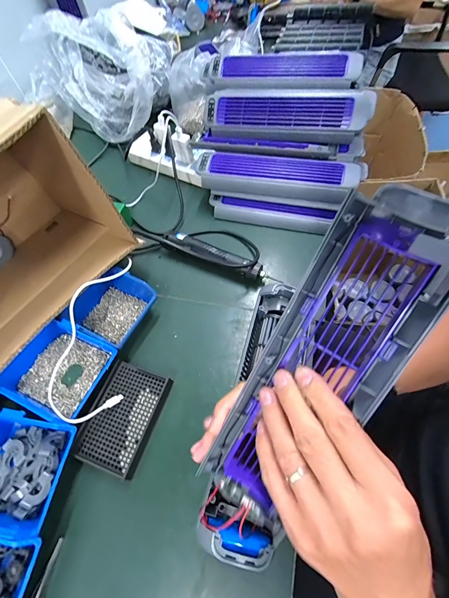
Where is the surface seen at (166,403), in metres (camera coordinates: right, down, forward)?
(-0.084, 0.151, 0.409)

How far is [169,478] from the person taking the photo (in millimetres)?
370

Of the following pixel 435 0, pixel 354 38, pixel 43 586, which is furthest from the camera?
pixel 435 0

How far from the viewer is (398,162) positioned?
4.604ft

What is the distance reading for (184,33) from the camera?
1.01m

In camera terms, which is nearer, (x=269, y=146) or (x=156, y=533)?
(x=156, y=533)

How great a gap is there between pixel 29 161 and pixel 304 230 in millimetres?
545

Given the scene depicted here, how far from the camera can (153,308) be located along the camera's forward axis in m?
0.50

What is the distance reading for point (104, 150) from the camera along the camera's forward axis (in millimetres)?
754

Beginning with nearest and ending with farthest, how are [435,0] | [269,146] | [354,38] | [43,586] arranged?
[43,586]
[269,146]
[354,38]
[435,0]

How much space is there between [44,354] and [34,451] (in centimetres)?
13.4

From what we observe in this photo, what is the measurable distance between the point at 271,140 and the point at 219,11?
1.03 m

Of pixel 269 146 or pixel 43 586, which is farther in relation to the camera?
pixel 269 146

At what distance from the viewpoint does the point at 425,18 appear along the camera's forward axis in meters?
1.47

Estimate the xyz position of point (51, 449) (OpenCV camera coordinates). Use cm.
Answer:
(-22.8, 19.9, 37.6)

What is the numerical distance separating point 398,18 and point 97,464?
5.844 feet

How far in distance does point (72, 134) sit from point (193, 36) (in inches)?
27.21

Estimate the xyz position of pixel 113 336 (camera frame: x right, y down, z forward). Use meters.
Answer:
(-0.182, 0.062, 0.468)

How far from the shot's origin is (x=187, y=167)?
2.115 ft

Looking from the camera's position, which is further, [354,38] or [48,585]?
[354,38]

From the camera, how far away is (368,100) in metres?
0.51

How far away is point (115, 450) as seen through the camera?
382mm

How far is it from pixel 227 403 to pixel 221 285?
0.29 m
